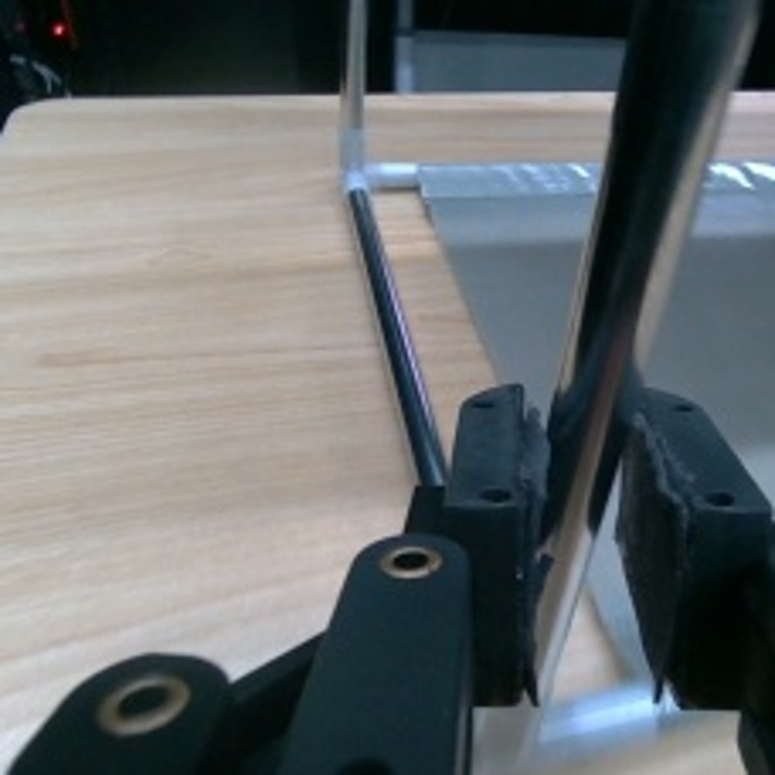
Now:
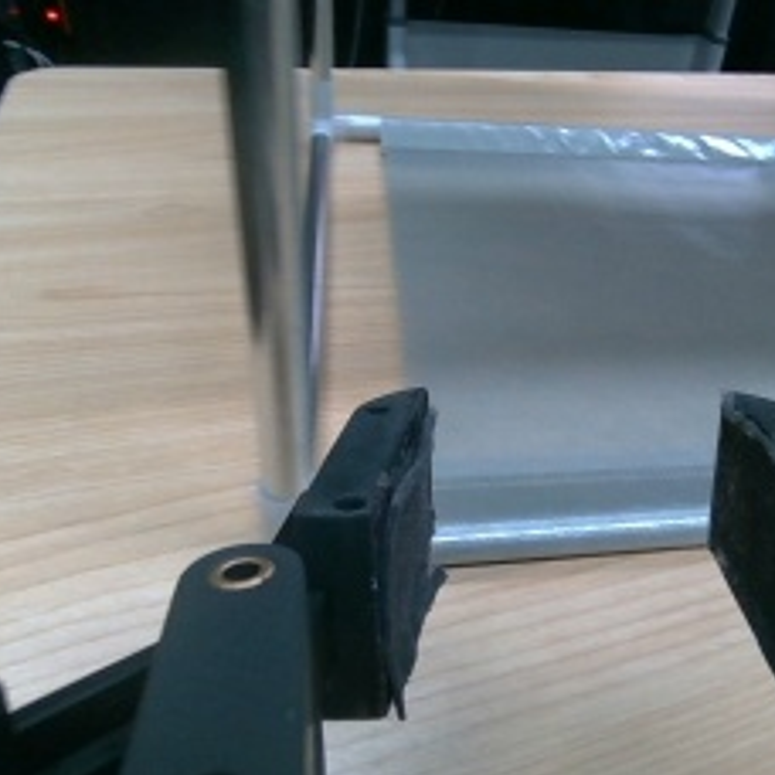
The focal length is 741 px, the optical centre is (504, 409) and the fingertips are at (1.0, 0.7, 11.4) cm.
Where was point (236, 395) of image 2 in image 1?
[249, 478]
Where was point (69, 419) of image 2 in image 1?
[65, 511]
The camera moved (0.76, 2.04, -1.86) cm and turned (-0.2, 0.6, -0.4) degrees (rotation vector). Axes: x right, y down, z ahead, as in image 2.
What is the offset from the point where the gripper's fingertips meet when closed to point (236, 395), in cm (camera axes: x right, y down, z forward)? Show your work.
Match in image 1: (249, 478)
Lens distortion: small
With the camera's turn undone = (249, 478) rotated by (0.2, -0.6, 0.4) degrees = (240, 474)
Disparity in y = 474 − 395 = 79 px
Pixels from centre = 474 − 409 = 65 px
Depth = (focal length × move down − pixels from centre × move ahead) / disparity = (741 × 2.04 − 65 × (-1.86)) / 79 = (1511.64 − (-120.9)) / 79 = 1632.54 / 79 = 20.7 cm
Right of the camera = (x − centre x) × depth / focal length = (236 − 504) × 20.7 / 741 = -7.5 cm
Down from the camera = (y − centre y) × depth / focal length = (395 − 409) × 20.7 / 741 = -0.4 cm
Offset = (right, down, depth) − fingertips = (-7.5, -0.4, 20.7) − (1.0, 0.7, 11.4) = (-8.5, -1.1, 9.3) cm
Would closing now pinch that exact spot? no
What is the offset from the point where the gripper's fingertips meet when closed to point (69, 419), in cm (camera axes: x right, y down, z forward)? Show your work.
Match in image 1: (65, 511)
Lens distortion: small
With the camera's turn undone = (65, 511) rotated by (0.2, -0.6, 0.4) degrees = (54, 506)
Disparity in y = 506 − 419 = 87 px
Pixels from centre = 506 − 409 = 97 px
Depth = (focal length × move down − pixels from centre × move ahead) / disparity = (741 × 2.04 − 97 × (-1.86)) / 87 = (1511.64 − (-180.42)) / 87 = 1692.06 / 87 = 19.4 cm
Right of the camera = (x − centre x) × depth / focal length = (69 − 504) × 19.4 / 741 = -11.4 cm
Down from the camera = (y − centre y) × depth / focal length = (419 − 409) × 19.4 / 741 = 0.3 cm
Offset = (right, down, depth) − fingertips = (-11.4, 0.3, 19.4) − (1.0, 0.7, 11.4) = (-12.4, -0.4, 8.0) cm
Would closing now pinch that exact spot? no
